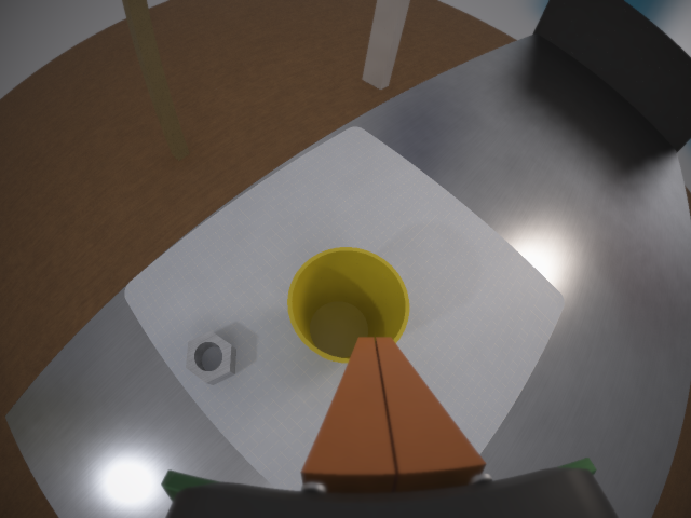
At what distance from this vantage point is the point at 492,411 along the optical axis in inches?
10.04

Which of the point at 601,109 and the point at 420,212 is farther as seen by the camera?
the point at 601,109

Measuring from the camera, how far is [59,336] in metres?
0.968

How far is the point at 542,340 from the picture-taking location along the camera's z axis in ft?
0.962

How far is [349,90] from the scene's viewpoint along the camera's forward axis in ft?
6.110

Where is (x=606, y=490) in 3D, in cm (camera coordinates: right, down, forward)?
(31.0, 27.6, 21.2)

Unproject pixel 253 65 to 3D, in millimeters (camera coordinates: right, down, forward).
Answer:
(-666, -1393, 1925)

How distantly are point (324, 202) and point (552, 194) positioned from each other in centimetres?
34.2

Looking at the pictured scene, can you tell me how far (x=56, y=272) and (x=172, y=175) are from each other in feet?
2.567

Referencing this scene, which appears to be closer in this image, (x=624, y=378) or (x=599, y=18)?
(x=624, y=378)

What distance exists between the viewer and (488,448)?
0.240m

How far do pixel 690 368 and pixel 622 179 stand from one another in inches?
15.84

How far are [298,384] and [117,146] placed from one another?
195.8cm

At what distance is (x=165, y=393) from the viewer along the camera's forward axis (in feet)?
0.761

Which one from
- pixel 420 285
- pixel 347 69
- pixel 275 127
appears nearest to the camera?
pixel 420 285

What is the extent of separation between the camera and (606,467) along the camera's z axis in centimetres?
22.6

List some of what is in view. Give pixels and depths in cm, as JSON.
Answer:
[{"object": "cup", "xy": [347, 301], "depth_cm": 28.5}, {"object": "nut", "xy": [199, 352], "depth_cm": 24.2}]

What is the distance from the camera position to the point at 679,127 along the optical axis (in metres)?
0.629
